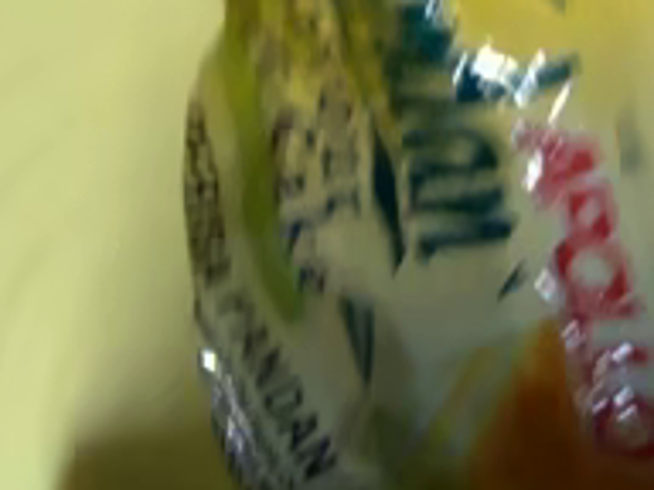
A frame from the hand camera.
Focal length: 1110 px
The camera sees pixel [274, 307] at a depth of 103 mm.
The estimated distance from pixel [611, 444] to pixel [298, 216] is 36 mm.
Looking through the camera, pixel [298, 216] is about 102 mm away.
